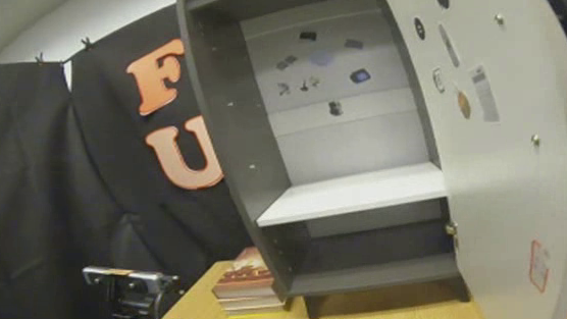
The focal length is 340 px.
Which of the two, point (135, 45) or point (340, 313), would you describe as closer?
point (340, 313)

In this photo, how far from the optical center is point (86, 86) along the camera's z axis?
91.2 cm

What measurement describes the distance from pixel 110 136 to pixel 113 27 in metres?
0.419

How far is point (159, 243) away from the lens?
0.964 metres

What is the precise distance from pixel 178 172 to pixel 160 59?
1.281 feet

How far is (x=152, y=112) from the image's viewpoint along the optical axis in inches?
36.06

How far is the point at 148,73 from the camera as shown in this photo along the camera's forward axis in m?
0.901

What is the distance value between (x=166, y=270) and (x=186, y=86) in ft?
2.155

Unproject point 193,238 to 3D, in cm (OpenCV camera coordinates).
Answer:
(-29.1, 27.1, 97.2)

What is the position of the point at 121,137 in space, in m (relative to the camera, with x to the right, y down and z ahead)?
(-0.505, -0.094, 0.928)

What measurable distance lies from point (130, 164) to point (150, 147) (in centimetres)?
9.3

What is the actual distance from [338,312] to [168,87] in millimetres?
818

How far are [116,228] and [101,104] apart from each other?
45.3 cm

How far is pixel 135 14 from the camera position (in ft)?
2.962

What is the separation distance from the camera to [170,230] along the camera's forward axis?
961 mm

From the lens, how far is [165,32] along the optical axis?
2.945 feet

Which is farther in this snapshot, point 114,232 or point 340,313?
point 114,232

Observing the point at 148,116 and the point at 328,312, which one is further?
the point at 148,116

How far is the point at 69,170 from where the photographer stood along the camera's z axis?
0.935 metres

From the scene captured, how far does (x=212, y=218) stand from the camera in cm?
94.9

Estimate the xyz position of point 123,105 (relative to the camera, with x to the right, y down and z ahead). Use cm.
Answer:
(-49.9, -20.2, 91.7)
